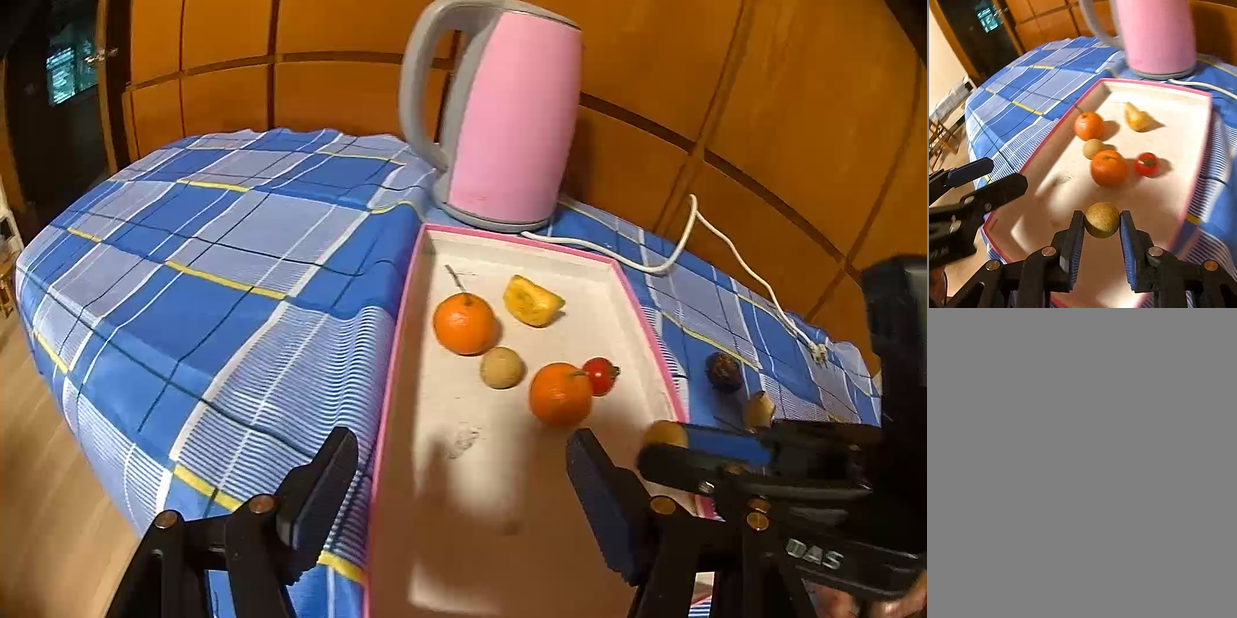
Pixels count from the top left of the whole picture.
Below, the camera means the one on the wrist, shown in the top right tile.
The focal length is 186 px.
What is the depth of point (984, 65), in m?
2.732
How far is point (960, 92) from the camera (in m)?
1.528
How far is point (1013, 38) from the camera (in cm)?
138.6
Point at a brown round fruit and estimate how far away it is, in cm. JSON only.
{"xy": [1101, 219], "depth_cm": 10.8}
